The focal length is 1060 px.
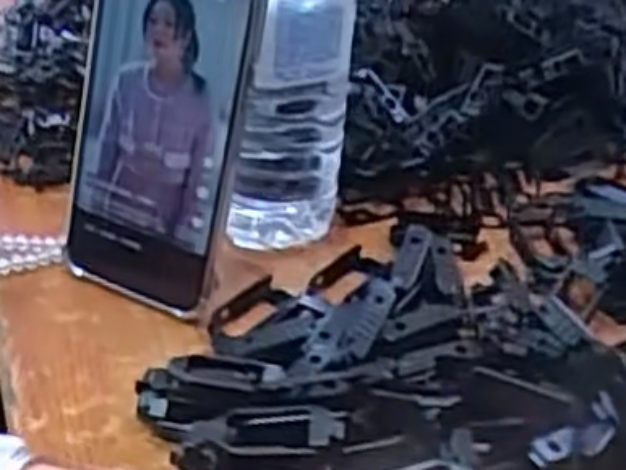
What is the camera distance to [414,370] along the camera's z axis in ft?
1.512

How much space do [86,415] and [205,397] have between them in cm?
5.8

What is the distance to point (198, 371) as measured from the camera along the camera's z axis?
444 mm

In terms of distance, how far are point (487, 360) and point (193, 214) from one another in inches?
5.77

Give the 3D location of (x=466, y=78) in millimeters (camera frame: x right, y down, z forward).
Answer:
(88, -90, 611)

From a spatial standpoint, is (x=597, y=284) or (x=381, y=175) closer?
(x=597, y=284)

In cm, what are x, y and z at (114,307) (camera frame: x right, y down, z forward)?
(-9.5, 3.5, 51.0)

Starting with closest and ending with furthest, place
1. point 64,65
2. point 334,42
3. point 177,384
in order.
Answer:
point 177,384
point 334,42
point 64,65

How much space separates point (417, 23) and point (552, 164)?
11.9cm

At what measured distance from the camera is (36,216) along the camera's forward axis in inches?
22.65

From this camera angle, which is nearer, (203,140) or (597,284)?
(203,140)

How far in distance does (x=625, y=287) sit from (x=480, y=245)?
76 mm

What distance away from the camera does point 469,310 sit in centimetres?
49.4

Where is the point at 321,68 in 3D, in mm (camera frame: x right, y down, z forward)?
(4, -78, 497)

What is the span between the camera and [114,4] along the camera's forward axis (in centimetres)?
48.7

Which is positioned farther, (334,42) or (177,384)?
(334,42)

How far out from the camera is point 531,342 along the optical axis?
1.526 ft

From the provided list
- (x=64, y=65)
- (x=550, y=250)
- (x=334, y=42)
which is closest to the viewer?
(x=334, y=42)

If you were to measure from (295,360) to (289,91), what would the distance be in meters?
0.129

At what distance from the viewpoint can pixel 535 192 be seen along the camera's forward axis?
60.2cm

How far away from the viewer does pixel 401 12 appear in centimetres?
67.1

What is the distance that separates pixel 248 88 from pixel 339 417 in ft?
0.504

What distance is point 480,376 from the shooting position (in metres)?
0.434
